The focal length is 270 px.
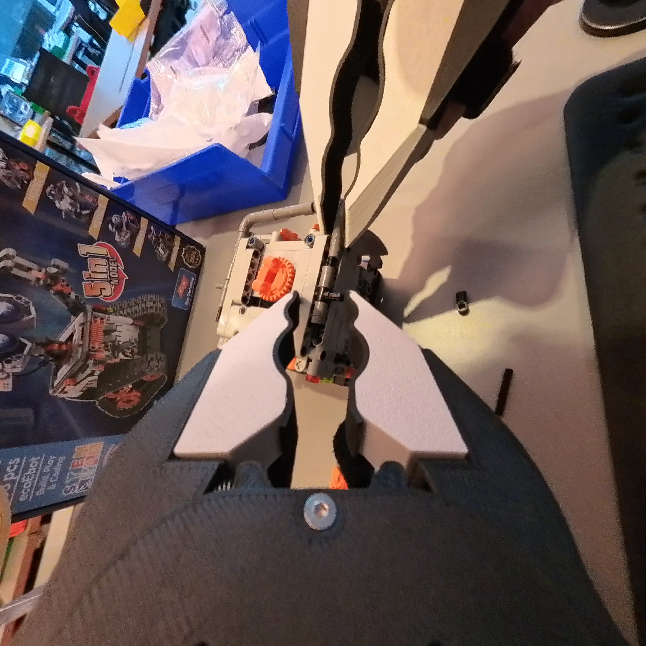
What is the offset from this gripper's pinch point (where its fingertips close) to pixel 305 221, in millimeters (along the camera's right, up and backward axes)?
(-20, 100, -156)

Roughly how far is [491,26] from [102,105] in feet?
8.90

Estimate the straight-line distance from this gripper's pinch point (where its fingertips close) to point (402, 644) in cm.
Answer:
13.0

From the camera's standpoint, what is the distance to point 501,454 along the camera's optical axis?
62 millimetres

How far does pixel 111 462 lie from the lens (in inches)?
2.40

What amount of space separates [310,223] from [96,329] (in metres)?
0.25

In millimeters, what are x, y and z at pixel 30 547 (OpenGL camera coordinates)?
(-1249, -960, -1158)

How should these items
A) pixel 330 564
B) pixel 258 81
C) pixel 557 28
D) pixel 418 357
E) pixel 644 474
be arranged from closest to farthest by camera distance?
pixel 330 564, pixel 418 357, pixel 644 474, pixel 557 28, pixel 258 81

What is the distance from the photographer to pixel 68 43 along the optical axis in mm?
3184

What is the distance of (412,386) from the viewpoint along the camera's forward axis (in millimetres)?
79

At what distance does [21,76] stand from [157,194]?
535.6cm

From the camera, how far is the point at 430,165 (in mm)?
248

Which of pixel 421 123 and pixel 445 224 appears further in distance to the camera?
pixel 445 224

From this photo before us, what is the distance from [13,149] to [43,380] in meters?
0.20

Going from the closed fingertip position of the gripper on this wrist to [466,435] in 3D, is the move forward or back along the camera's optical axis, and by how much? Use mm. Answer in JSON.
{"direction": "back", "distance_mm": 86}

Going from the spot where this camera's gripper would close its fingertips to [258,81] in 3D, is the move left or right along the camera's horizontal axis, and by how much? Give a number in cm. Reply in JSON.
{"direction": "left", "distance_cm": 7.8}

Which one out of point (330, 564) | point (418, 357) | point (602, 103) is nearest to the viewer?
point (330, 564)

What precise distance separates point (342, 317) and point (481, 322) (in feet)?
0.36

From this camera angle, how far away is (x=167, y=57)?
35.0cm

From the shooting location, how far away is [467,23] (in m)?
0.09

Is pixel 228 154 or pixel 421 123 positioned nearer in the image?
pixel 421 123

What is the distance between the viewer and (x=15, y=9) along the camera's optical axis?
358.9cm

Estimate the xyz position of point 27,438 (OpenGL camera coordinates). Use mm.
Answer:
(-265, -103, -243)

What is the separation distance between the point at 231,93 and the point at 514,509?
39.8cm

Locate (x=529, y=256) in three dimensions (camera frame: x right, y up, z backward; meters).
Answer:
(0.147, 0.048, -0.193)

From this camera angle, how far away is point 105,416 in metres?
0.29

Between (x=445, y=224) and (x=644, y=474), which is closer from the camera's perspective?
(x=644, y=474)
